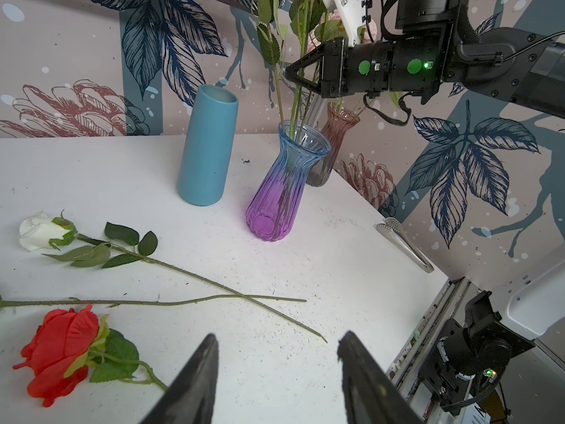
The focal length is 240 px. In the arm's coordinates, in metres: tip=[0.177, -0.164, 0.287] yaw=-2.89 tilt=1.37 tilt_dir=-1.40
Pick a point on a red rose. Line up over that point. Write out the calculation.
Red rose: at (65, 337)
Spot straight below the gripper: below the image
Gap right in the image ≈ -0.157 m
Gap up in the image ≈ 0.077 m
Image right, in the arm's axes = (cos(yaw), sin(yaw)) = (cos(-2.89), sin(-2.89)) = (-0.969, -0.249)
Image up, in the arm's axes = (-sin(yaw), cos(yaw)) = (0.249, -0.969)
Move = gap right * image right + gap up * image up = -0.157 * (-0.969, -0.249) + 0.077 * (0.249, -0.969) = (0.171, -0.036) m
Target = tip + move = (0.177, -0.164) + (0.171, -0.036) = (0.348, -0.200) m
Length of the move = sqrt(0.171^2 + (-0.036)^2) = 0.175 m
Lined up before moving (within 0.02 m)? 0.175 >= 0.02, so no
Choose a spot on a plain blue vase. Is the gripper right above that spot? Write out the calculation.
Plain blue vase: at (206, 156)
Spot straight below the gripper: below the image
Gap right in the image ≈ -0.083 m
Gap up in the image ≈ 0.362 m
Image right, in the arm's axes = (cos(yaw), sin(yaw)) = (cos(-2.89), sin(-2.89)) = (-0.969, -0.249)
Image up, in the arm's axes = (-sin(yaw), cos(yaw)) = (0.249, -0.969)
Move = gap right * image right + gap up * image up = -0.083 * (-0.969, -0.249) + 0.362 * (0.249, -0.969) = (0.171, -0.330) m
Target = tip + move = (0.177, -0.164) + (0.171, -0.330) = (0.348, -0.494) m
Length of the move = sqrt(0.171^2 + (-0.330)^2) = 0.372 m
Lined up (within 0.02 m)? 0.372 >= 0.02, so no
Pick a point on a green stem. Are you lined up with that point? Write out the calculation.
Green stem: at (81, 237)
Spot straight below the gripper: below the image
Gap right in the image ≈ -0.230 m
Gap up in the image ≈ 0.226 m
Image right, in the arm's axes = (cos(yaw), sin(yaw)) = (cos(-2.89), sin(-2.89)) = (-0.969, -0.249)
Image up, in the arm's axes = (-sin(yaw), cos(yaw)) = (0.249, -0.969)
Move = gap right * image right + gap up * image up = -0.230 * (-0.969, -0.249) + 0.226 * (0.249, -0.969) = (0.279, -0.162) m
Target = tip + move = (0.177, -0.164) + (0.279, -0.162) = (0.456, -0.326) m
Length of the move = sqrt(0.279^2 + (-0.162)^2) = 0.323 m
Lined up (within 0.02 m)? 0.323 >= 0.02, so no
